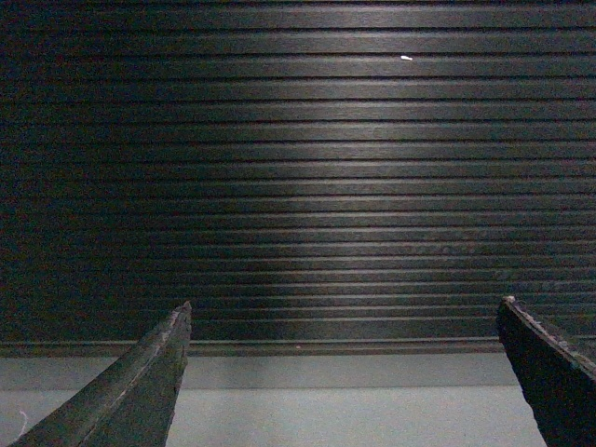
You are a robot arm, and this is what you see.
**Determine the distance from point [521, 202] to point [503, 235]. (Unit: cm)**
It's about 4.6 centimetres.

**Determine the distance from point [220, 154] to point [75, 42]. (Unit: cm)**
It's about 16.9 centimetres.

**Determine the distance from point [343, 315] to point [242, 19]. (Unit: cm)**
It's about 38.6 centimetres.

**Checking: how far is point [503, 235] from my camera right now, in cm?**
46.7 centimetres.

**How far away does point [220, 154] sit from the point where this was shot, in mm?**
It's roughly 411 millimetres from the lens.

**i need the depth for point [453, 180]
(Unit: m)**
Roughly 0.431 metres from the viewpoint.

